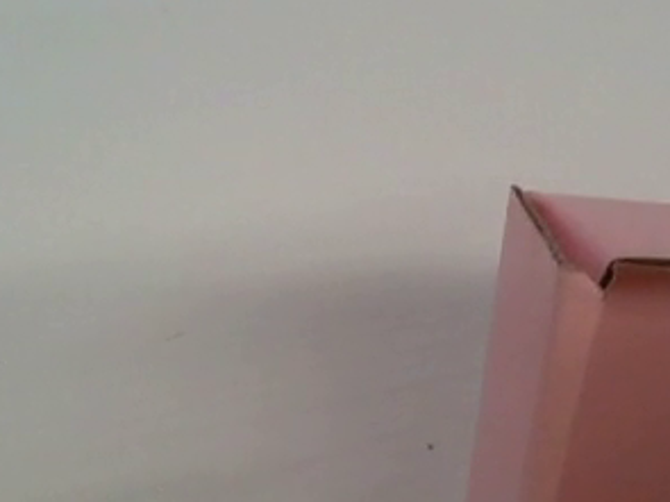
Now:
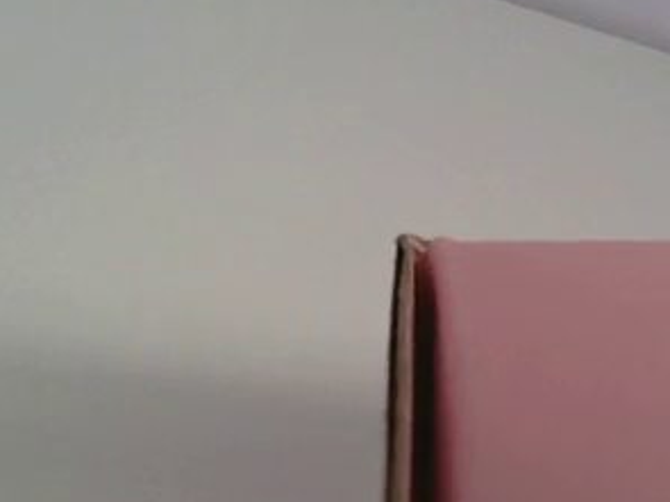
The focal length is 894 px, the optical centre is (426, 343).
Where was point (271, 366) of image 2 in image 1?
out of view
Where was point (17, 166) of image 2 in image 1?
out of view
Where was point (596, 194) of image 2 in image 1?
out of view
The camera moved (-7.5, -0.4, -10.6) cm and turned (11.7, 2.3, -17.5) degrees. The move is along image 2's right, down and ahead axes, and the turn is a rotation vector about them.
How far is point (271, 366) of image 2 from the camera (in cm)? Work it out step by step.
Same point in image 1: out of view, so can't triangulate
Depth by eye ≈ 28.9 cm
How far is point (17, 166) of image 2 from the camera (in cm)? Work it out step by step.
Same point in image 1: out of view, so can't triangulate
Depth by eye ≈ 30.6 cm
